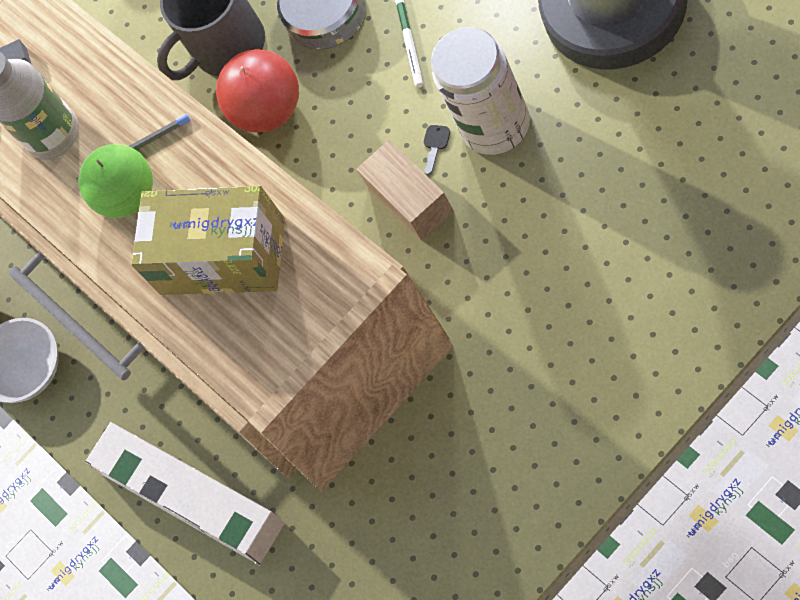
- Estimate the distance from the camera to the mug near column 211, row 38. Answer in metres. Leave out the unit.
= 1.83
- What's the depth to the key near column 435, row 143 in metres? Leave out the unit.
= 1.80
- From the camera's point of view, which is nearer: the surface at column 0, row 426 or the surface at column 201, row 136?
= surface at column 201, row 136
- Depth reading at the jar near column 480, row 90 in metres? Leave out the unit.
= 1.67
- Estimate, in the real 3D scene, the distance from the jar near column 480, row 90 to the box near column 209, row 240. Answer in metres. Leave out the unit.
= 0.29
